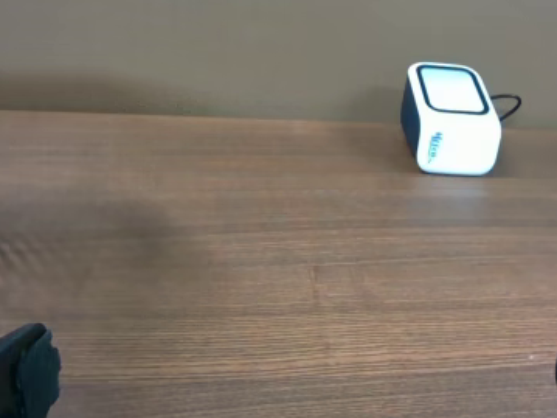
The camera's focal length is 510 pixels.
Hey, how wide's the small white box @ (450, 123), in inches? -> Something like 4.2 in.
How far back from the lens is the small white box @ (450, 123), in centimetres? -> Depth: 52.1 cm.
